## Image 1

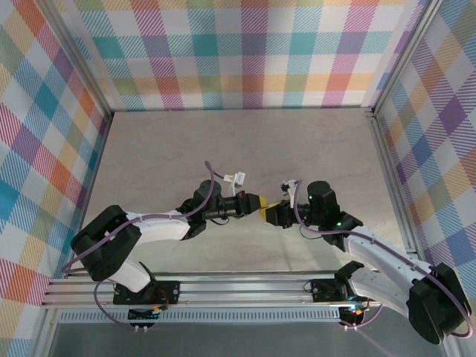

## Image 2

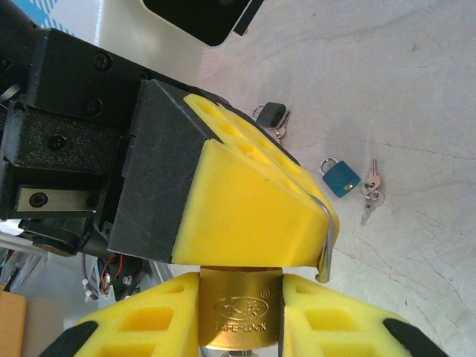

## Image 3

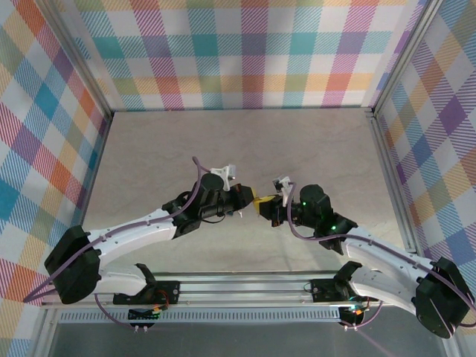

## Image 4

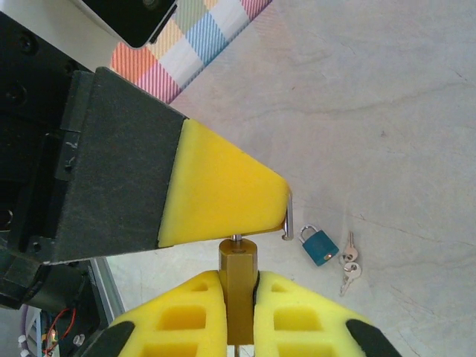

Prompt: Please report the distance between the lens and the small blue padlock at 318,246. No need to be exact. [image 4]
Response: The small blue padlock at 318,246 sits about 27 cm away.

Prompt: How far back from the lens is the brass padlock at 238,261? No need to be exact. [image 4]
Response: 8 cm or so.

